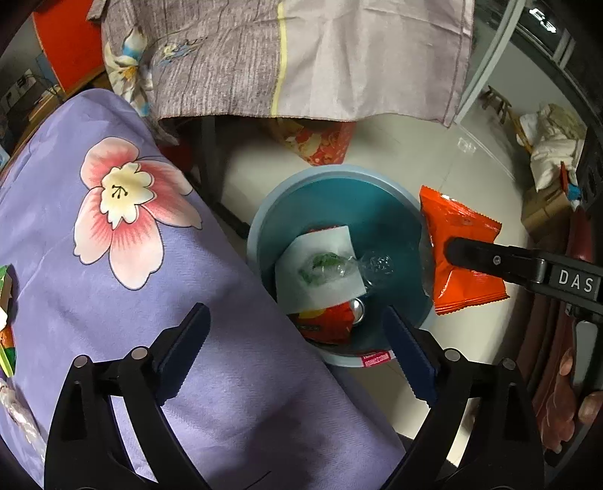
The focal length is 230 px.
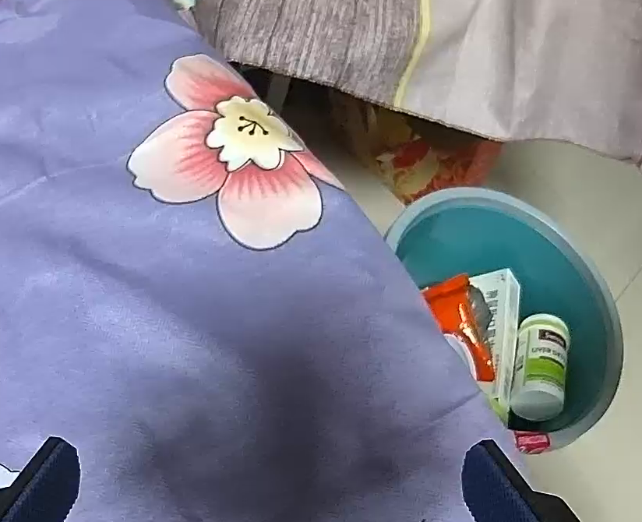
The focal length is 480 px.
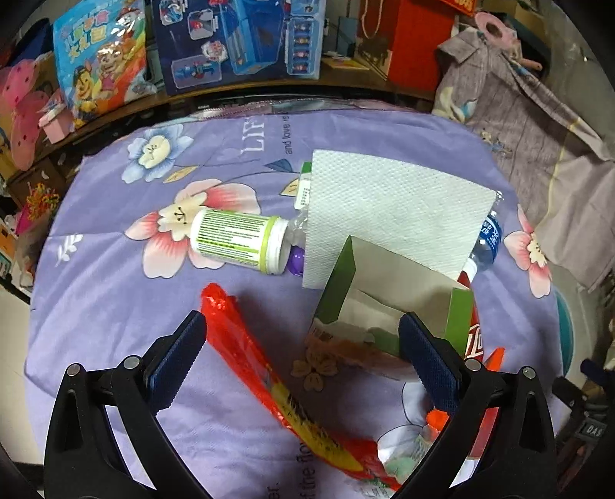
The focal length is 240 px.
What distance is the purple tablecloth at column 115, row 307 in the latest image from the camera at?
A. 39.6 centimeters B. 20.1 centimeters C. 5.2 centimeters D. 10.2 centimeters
B

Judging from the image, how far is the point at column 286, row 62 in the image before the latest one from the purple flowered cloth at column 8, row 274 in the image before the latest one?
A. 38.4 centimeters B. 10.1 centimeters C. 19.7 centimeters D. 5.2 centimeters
A

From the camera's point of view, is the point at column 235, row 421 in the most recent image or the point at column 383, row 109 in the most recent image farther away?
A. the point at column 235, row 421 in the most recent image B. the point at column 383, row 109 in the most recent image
B

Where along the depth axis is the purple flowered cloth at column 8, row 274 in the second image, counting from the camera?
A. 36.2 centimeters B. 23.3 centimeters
B

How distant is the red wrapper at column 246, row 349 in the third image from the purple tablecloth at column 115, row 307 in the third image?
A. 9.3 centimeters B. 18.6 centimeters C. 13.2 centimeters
B

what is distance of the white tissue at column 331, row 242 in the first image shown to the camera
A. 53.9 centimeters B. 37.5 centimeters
B

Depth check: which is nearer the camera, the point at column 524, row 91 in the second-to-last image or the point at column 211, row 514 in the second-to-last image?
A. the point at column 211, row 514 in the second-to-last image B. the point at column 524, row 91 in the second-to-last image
A

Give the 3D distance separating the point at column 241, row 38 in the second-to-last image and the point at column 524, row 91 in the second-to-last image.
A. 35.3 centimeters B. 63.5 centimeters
A

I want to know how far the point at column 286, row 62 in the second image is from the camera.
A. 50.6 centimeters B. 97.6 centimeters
A

